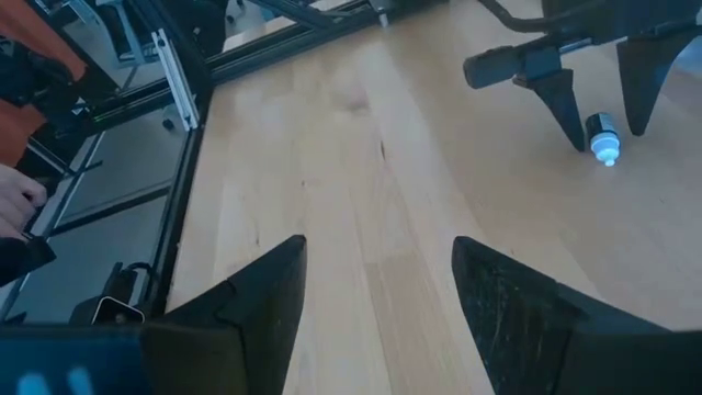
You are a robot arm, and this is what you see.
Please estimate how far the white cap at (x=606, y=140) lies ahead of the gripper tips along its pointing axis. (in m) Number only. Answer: 0.169
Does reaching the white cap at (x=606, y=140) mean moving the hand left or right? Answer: right
